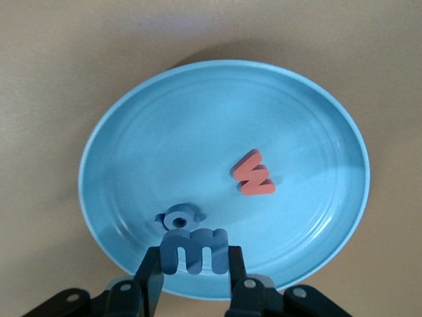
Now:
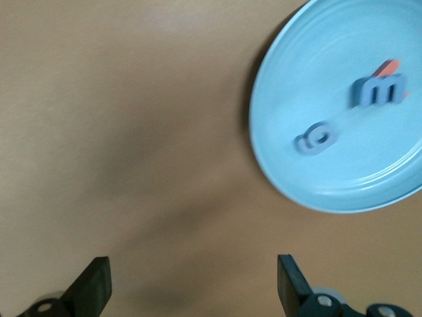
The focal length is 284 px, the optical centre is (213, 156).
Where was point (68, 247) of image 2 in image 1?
out of view
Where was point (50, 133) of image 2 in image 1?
out of view
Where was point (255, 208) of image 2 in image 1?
[121, 276]
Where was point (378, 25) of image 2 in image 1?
[239, 111]
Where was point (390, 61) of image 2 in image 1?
[254, 152]
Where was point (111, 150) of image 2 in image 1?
out of view
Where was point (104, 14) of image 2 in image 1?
out of view
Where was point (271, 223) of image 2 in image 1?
hidden
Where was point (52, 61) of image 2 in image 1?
out of view
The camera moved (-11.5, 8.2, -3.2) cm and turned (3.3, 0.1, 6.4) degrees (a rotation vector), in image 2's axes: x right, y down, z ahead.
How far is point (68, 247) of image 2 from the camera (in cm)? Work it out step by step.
In image 1: out of view, so can't triangulate
Depth by eye ~ 28.9 cm
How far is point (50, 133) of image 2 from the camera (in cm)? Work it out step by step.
In image 1: out of view, so can't triangulate
Depth by eye ~ 24.1 cm
